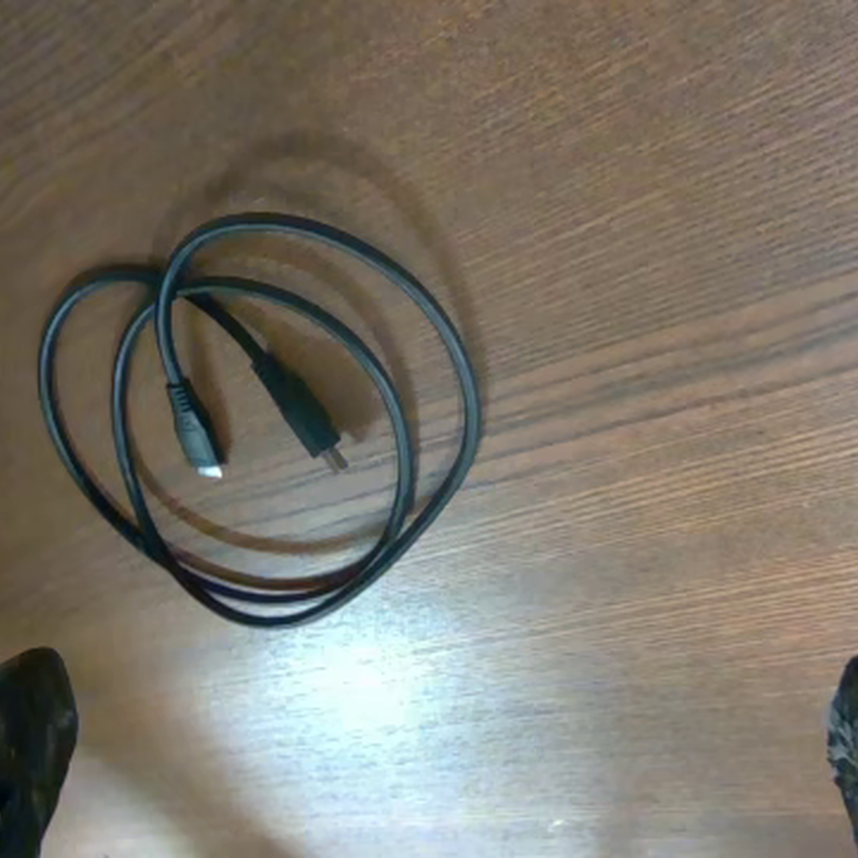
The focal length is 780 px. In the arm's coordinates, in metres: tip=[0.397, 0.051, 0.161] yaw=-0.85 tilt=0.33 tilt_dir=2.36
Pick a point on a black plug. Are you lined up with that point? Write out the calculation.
Black plug: pixel (306, 415)
Where the gripper would land: (632, 312)
Error right in the picture ~ -0.113 m
Error up in the picture ~ -0.048 m
Picture right, in the arm's axes = (cos(yaw), sin(yaw)) = (cos(-0.85), sin(-0.85)) = (0.660, -0.751)
Picture up, in the arm's axes = (-sin(yaw), cos(yaw)) = (0.751, 0.660)
Move = error right * picture right + error up * picture up = -0.113 * (0.660, -0.751) + (-0.048) * (0.751, 0.660) = (-0.111, 0.053) m
Goal = tip + move = (0.397, 0.051) + (-0.111, 0.053) = (0.286, 0.104) m
Length of the move = sqrt((-0.111)**2 + 0.053**2) = 0.123 m
Lined up (within 0.02 m)? 0.123 >= 0.02, so no
